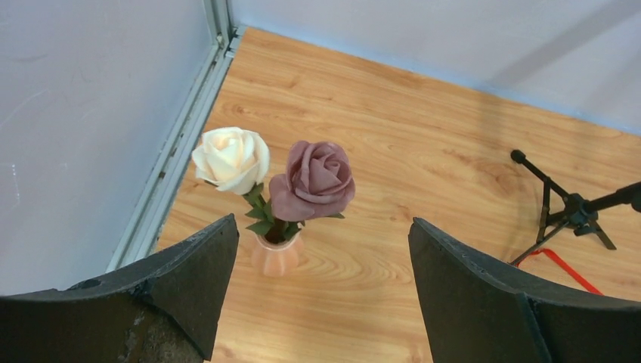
Prompt: Does the white rose at <230, 158> fail to be nearer the camera than the vase at <274, 257>?
Response: No

Prompt: If your eyes travel down the frame, which of the white rose at <230, 158> or the vase at <274, 257> is the final one they meet?
Response: The vase

Prompt: Would a sideways shift to the camera's left take the gripper toward or away from the vase at <274, 257>?
Response: Toward

Prompt: With y measured upward from the image's bottom edge, is the y of the vase at <274, 257> less than the y of the white rose at <230, 158>?
Response: Yes

